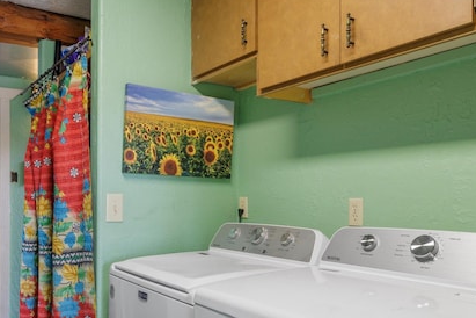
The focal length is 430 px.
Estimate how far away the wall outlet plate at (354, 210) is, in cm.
156.4
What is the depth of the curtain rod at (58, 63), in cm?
199.7
